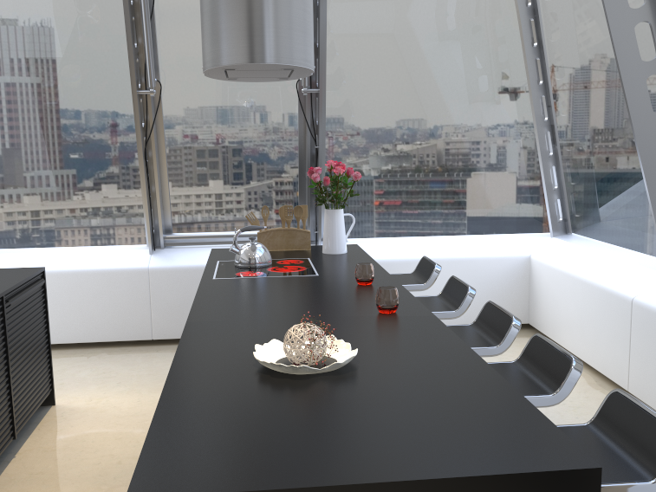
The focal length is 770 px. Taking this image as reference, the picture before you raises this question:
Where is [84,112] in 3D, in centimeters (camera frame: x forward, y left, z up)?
(596, 187, 103)

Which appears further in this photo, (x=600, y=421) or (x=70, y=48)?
(x=70, y=48)

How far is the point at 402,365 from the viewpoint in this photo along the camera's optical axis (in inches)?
95.8

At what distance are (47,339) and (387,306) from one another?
8.02ft

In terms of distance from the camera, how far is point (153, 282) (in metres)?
5.98

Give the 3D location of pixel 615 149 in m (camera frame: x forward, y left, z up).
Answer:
(5.35, -2.01, 0.67)

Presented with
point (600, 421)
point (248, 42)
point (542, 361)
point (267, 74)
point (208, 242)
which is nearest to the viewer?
point (600, 421)

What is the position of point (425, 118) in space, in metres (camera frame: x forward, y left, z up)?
(6.25, -0.79, 1.04)

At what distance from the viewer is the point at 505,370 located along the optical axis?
274cm

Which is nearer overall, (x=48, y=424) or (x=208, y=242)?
(x=48, y=424)

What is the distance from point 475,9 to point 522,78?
27.3 inches

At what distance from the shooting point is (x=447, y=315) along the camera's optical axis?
12.2 feet

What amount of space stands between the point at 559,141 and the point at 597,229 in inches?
31.7

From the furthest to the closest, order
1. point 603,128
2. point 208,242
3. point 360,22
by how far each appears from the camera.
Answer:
point 208,242 > point 360,22 > point 603,128

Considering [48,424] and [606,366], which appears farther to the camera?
[606,366]

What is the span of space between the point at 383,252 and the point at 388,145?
2.90 ft

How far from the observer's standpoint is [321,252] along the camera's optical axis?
5004 millimetres

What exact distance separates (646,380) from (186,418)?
3.23 m

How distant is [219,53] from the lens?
151 inches

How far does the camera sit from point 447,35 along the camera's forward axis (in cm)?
600

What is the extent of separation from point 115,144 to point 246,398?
4.37 meters

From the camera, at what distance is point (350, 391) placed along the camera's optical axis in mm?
2179

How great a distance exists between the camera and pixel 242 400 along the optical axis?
212 centimetres
